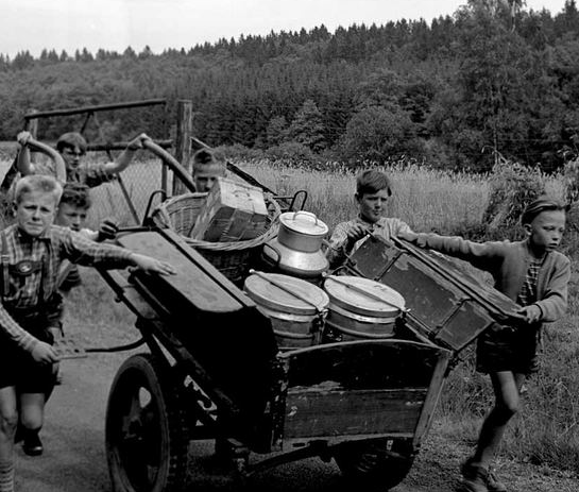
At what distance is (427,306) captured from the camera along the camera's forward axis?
4.48 metres

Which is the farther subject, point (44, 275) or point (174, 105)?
point (174, 105)

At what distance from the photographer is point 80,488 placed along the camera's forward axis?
472cm

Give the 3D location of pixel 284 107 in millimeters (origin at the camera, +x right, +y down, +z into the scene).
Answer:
(-53, -1394, 9195)

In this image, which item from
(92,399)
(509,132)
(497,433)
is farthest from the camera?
(509,132)

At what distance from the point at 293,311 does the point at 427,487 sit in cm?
155

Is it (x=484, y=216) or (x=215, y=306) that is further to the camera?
(x=484, y=216)

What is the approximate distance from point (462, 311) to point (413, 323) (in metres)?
0.26

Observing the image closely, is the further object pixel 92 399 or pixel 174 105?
pixel 174 105

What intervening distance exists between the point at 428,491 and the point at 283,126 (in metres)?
5.15

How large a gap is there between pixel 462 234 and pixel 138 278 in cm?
628

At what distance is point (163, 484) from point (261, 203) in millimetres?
1606

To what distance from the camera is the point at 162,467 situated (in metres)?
4.12

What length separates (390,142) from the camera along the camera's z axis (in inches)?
426

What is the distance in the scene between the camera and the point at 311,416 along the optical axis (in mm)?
3889

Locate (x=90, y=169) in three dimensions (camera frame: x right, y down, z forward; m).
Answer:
(-1.51, -0.58, 6.99)

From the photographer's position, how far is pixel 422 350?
4.09m

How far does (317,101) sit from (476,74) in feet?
54.4

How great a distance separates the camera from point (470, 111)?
57.5ft

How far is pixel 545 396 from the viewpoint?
6.69 metres

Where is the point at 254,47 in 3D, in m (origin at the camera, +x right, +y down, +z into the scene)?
(-0.35, -2.01, 9.21)

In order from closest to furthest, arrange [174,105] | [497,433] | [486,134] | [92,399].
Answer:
1. [497,433]
2. [92,399]
3. [174,105]
4. [486,134]

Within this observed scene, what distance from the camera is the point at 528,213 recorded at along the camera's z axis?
15.5 ft
